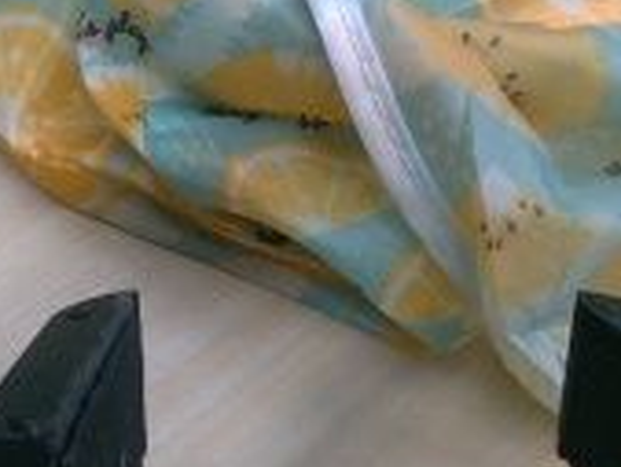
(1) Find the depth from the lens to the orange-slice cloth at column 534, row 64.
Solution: 5.4 inches.
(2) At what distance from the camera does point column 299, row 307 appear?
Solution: 6.7 inches.
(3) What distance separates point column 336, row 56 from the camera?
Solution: 5.1 inches.
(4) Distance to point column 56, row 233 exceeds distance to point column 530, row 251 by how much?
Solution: 1.7 inches.
